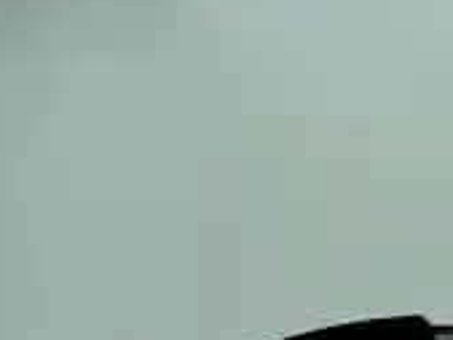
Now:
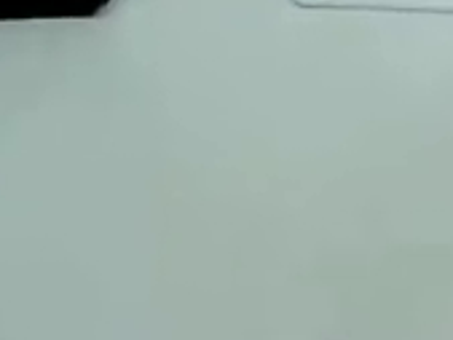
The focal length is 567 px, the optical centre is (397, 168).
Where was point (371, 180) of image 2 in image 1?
[420, 128]
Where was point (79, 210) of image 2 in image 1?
[109, 146]
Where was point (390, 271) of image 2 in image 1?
[430, 220]
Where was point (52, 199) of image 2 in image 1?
[84, 135]
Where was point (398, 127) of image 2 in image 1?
out of view
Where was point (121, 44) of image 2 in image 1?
[184, 0]
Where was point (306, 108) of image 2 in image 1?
[360, 56]
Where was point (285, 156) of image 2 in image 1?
[331, 101]
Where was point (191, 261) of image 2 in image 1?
[216, 198]
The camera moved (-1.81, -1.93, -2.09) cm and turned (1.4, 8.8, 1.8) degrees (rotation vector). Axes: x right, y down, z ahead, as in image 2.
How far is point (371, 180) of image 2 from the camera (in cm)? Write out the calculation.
Match in image 1: (420, 128)
Lens distortion: small
With the camera's turn undone = (420, 128) rotated by (-1.4, -8.8, -1.8) degrees = (332, 142)
Disparity in x = 332 - 371 = -39 px
Pixels from centre = 332 - 397 = -65 px
Depth = (focal length · move right - pixels from centre · move ahead) / disparity = (567 · (-1.81) - (-65) · (-2.09)) / (-39) = (-1026.27 - 135.85) / (-39) = -1162.12 / (-39) = 29.8 cm
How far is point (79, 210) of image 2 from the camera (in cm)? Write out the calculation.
Match in image 1: (109, 146)
Lens distortion: too large to triangulate
Depth ≈ 23.2 cm
